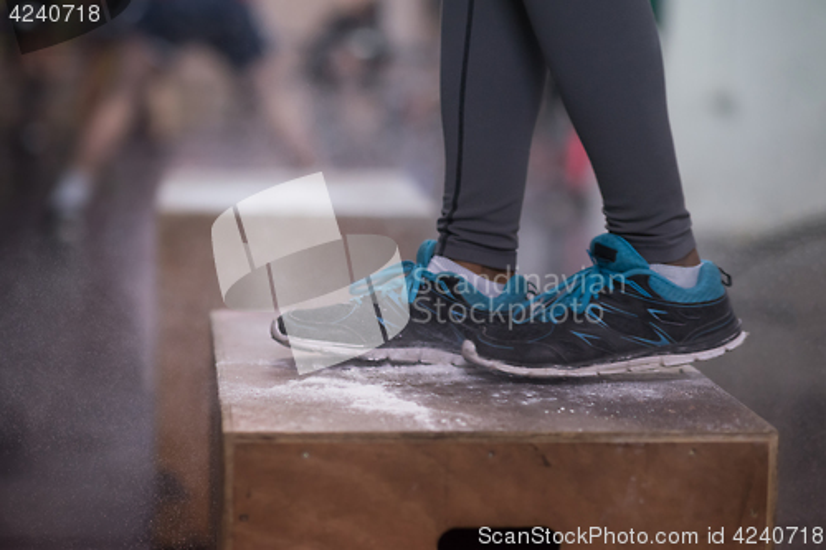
range to the teal and black sneaker at pixel (612,322) (metres): 1.19
the white shoe sole at pixel (605,369) depth (from camera) (metres): 1.19
the wooden plyo box at pixel (474,455) depth estimate (metres): 1.03
the point at (255,80) distance from viewpoint (metres): 1.54
